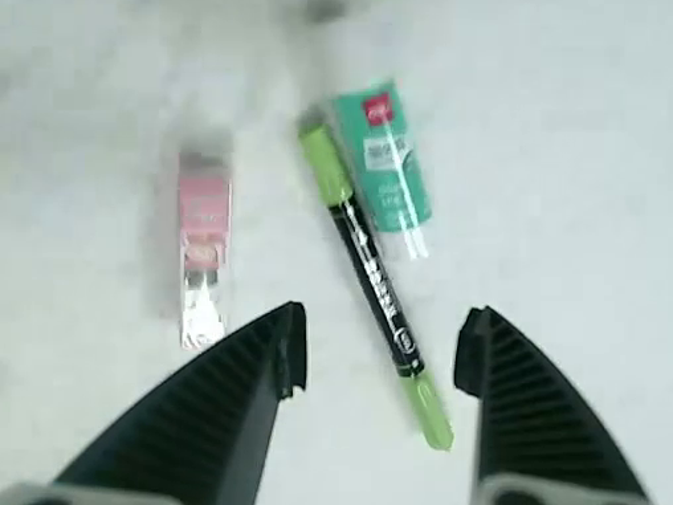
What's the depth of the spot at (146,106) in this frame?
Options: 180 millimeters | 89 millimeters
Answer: 180 millimeters
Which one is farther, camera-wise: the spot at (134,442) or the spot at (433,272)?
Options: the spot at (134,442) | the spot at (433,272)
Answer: the spot at (433,272)
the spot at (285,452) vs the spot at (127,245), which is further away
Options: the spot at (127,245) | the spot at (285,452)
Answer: the spot at (285,452)
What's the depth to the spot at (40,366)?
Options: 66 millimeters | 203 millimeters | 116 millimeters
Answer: 203 millimeters
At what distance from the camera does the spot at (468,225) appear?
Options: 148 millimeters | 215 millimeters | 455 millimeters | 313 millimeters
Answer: 215 millimeters
